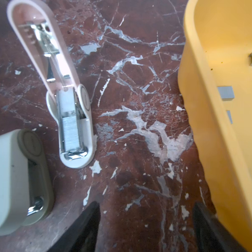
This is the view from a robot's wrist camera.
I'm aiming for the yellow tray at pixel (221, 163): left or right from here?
right
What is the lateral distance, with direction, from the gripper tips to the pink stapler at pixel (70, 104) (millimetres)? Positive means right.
-61
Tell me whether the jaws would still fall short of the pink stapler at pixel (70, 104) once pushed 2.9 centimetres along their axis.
yes
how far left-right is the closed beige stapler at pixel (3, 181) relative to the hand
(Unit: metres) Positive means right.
-0.085
